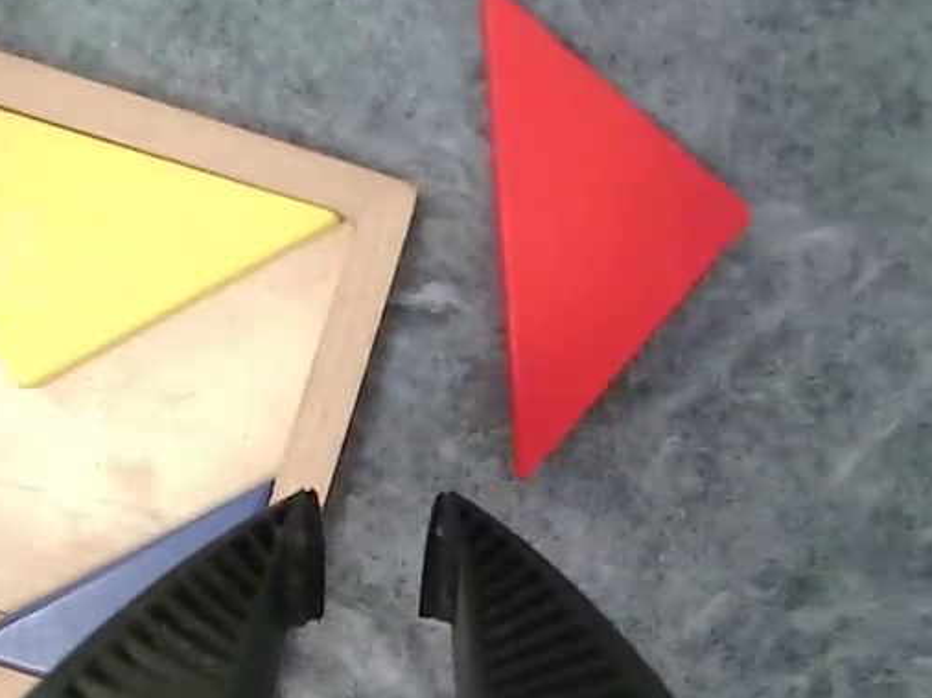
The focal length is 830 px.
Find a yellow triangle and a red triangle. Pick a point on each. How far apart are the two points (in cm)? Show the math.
Yellow triangle: pixel (61, 244), depth ≈ 16.1 cm
Red triangle: pixel (594, 223), depth ≈ 16.2 cm
Difference in the image plane ≈ 10.3 cm
Depth difference = 16.2 - 16.1 = 0.1 cm
Total distance = sqrt(difference in the image plane^2 + depth difference^2) = sqrt(10.3^2 + 0.1^2) = 10.3 cm
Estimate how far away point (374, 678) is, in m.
0.171
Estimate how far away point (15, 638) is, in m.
0.162
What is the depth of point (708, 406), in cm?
17.1
